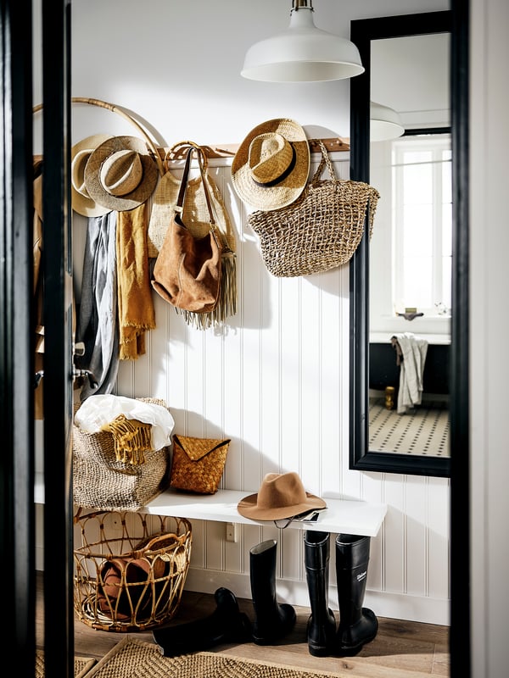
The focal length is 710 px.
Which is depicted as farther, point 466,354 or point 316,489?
point 316,489

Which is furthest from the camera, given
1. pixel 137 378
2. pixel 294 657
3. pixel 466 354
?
pixel 137 378

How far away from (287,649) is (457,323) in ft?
6.04

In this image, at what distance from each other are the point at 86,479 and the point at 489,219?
78.1 inches

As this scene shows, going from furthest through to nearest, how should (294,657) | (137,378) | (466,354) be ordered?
(137,378), (294,657), (466,354)

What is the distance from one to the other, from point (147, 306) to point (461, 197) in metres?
1.99

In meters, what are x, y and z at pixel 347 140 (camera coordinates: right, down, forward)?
(0.34, -0.74, 2.61)

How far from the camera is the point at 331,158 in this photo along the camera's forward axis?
8.68 ft

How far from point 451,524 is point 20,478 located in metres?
0.71

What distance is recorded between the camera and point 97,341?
9.57 feet

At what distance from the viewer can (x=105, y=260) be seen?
9.49 ft

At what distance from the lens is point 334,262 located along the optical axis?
2529 mm

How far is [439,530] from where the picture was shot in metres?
2.63

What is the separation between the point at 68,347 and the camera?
4.04 feet

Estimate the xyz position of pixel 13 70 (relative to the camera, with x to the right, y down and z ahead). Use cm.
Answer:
(-40, -45, 118)

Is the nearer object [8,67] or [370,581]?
[8,67]

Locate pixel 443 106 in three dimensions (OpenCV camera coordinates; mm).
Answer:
(683, -843, 2555)

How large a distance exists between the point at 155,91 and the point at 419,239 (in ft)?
3.98

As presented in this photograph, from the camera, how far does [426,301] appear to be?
2.63 meters

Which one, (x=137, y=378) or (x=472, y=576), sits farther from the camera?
(x=137, y=378)

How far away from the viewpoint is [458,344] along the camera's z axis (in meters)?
1.04

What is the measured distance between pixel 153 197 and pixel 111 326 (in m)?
0.55

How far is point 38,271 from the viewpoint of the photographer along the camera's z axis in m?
3.01
